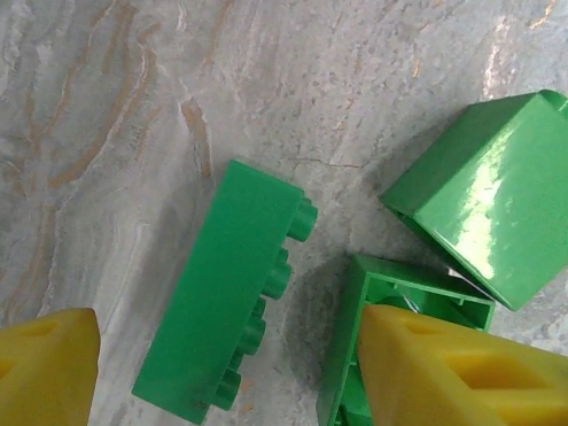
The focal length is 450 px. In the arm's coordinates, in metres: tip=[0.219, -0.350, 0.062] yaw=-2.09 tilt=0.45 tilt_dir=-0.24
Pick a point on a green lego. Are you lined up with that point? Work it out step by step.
Green lego: pixel (212, 324)
Spot straight below the gripper: (238, 299)
Gap right in the image ≈ -0.006 m
Gap up in the image ≈ -0.007 m
Image right, in the arm's axes = (cos(yaw), sin(yaw)) = (cos(-2.09), sin(-2.09)) = (-0.496, -0.868)
Image up, in the arm's axes = (-sin(yaw), cos(yaw)) = (0.868, -0.496)
Move = gap right × image right + gap up × image up = -0.006 × (-0.496, -0.868) + (-0.007) × (0.868, -0.496) = (-0.003, 0.009) m
New position = tip + move = (0.219, -0.350) + (-0.003, 0.009) = (0.216, -0.341) m
Length of the move = √((-0.003)² + 0.009²) = 0.009 m
Lined up (within 0.02 m)? 0.009 < 0.02, so yes
